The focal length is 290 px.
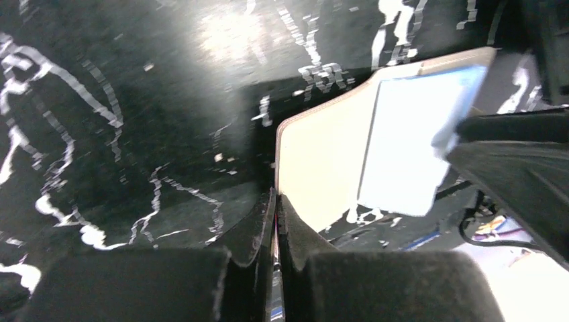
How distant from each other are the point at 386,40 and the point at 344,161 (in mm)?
69

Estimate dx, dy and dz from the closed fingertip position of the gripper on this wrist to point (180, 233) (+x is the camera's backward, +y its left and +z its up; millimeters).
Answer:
(-13, 53, -22)

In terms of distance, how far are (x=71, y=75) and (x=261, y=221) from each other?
0.08 meters

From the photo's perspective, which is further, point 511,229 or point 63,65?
point 511,229

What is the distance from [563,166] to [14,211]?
0.24 metres

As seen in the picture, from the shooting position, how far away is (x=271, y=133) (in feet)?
0.49

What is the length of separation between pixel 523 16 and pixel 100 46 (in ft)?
0.79

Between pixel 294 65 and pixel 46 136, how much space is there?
0.10m

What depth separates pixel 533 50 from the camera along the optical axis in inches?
8.01

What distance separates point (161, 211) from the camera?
0.15 metres

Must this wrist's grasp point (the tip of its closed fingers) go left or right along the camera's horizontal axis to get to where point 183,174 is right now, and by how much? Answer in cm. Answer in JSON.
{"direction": "left", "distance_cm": 4.4}

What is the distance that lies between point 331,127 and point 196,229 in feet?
0.31

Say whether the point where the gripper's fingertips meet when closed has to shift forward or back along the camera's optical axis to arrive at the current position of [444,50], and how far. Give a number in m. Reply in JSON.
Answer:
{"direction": "forward", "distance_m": 0.021}

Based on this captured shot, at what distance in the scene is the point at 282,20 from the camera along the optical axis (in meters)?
0.12

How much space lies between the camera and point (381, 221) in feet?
0.86

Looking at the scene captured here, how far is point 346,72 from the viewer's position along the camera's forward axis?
0.15 meters

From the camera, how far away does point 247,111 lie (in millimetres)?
137

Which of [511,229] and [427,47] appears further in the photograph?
[511,229]

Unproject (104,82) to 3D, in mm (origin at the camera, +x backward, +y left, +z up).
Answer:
(-105, 64, 30)

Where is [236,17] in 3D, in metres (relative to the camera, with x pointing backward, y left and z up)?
(-0.111, 0.017, 0.056)

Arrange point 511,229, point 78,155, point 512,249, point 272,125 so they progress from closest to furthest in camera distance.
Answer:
point 78,155 → point 272,125 → point 511,229 → point 512,249

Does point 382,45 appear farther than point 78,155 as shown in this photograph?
Yes

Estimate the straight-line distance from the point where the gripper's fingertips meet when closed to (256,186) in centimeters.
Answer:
2.2

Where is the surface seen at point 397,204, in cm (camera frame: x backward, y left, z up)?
(-20.7, -8.4, -2.9)

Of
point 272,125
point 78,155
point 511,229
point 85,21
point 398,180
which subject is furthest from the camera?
point 511,229

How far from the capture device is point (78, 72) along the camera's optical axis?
0.326 ft

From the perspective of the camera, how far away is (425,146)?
18.3 centimetres
